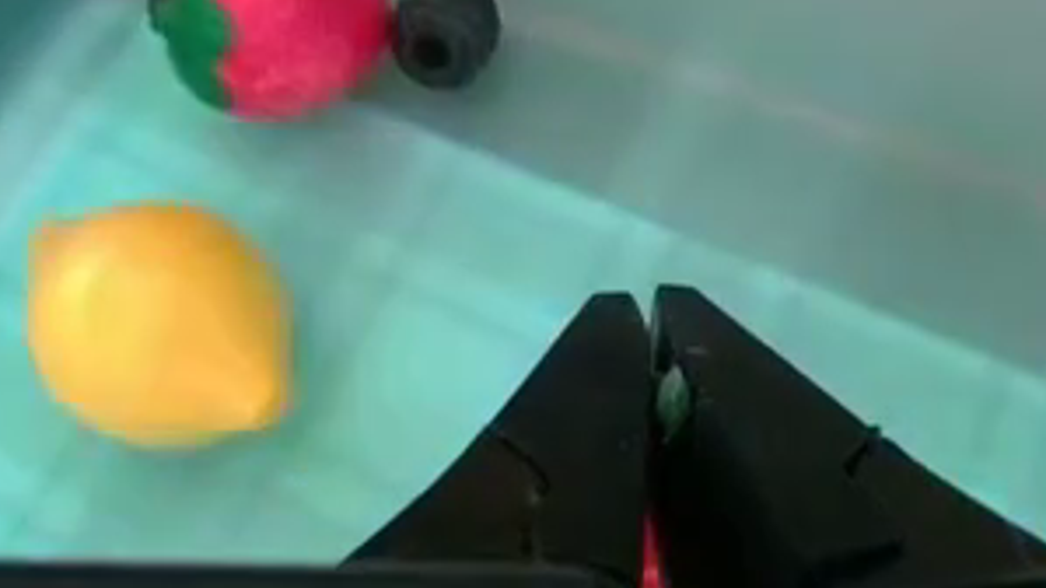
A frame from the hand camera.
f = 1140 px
* **the lemon physical width:** 0.043 m
* **the lemon depth from viewpoint:** 0.192 m
